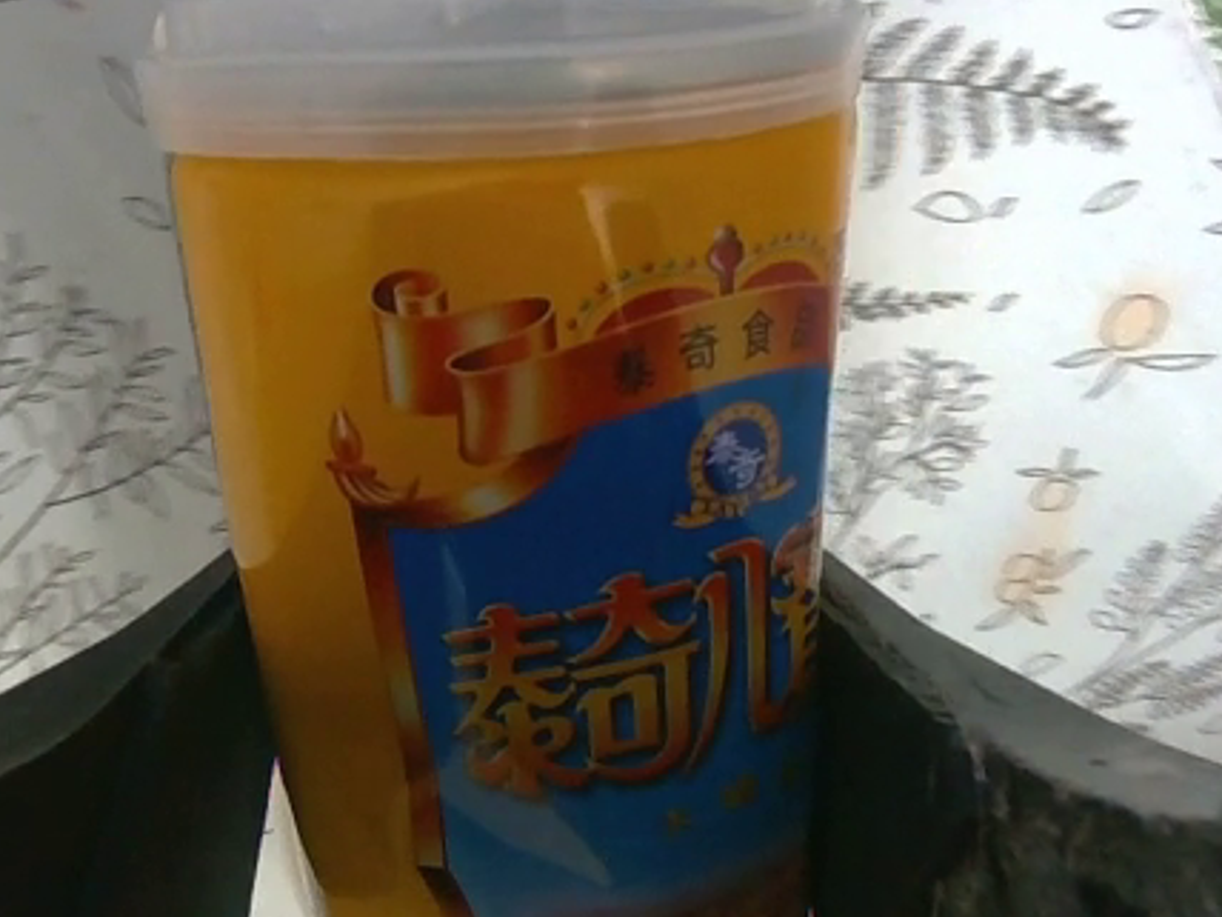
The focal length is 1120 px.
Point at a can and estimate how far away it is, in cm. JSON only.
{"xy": [515, 218], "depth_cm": 7.6}
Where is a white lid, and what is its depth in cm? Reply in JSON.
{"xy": [478, 61], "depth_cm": 7.5}
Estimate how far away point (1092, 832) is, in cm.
6.1
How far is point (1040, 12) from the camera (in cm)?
14.1
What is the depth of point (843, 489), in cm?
16.4
